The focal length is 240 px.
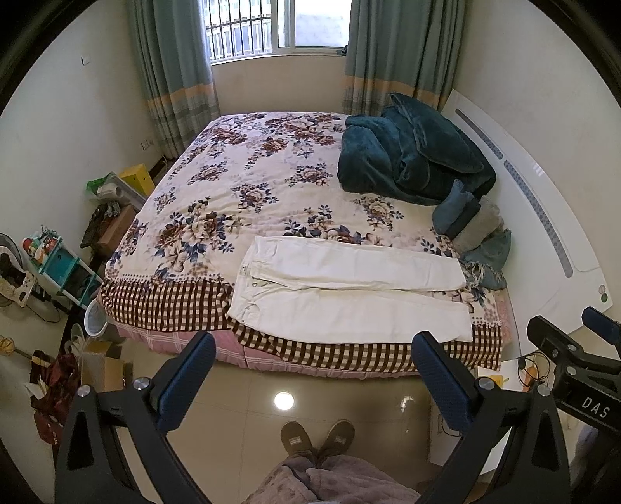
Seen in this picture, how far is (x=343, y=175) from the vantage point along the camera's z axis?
3.554ft

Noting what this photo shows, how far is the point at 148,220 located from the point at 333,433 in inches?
55.29

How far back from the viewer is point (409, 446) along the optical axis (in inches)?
33.96

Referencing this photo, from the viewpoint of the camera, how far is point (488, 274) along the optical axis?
82.6 centimetres

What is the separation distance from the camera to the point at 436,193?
1.031 m

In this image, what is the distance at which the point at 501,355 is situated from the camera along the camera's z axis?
2.404 feet

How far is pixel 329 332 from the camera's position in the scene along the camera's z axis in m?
0.723

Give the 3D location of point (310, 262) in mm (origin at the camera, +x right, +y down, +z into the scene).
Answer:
(-10, 1, 877)

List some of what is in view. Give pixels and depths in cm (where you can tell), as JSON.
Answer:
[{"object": "teal blanket", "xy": [411, 155], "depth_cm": 97.2}, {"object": "white headboard", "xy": [543, 217]}]

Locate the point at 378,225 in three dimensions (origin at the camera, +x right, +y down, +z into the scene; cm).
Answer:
(27.9, -15.8, 99.5)

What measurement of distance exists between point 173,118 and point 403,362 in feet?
8.952

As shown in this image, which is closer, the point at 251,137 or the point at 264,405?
the point at 264,405

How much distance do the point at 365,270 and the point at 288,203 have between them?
18.11 inches

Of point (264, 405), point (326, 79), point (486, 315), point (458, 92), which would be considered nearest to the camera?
point (486, 315)

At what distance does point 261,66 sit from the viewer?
1.506m

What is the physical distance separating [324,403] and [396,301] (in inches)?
24.71

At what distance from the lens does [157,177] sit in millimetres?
2071

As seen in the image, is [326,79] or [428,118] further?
[326,79]
